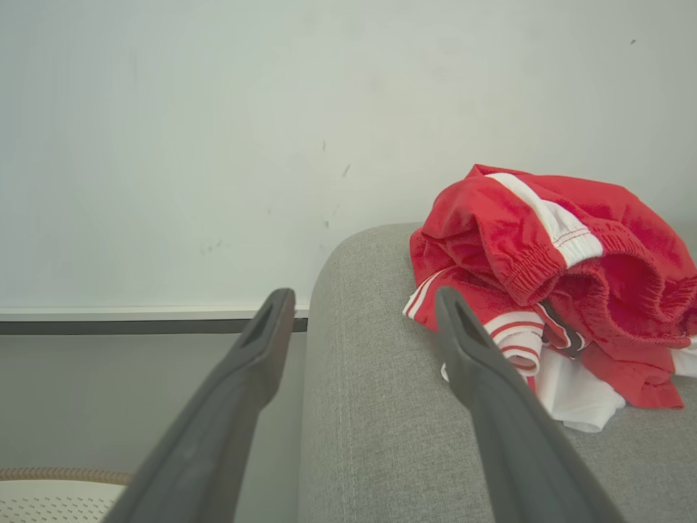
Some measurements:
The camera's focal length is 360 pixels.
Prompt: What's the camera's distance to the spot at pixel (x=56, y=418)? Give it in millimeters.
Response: 567 millimeters.

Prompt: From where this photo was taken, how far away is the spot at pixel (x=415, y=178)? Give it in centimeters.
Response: 53.3 centimeters.

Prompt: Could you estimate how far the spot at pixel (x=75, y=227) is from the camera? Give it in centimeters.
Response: 57.7 centimeters.

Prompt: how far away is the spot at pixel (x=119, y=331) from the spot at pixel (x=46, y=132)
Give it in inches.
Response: 14.5 inches.

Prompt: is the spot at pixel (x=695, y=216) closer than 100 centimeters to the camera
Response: Yep.

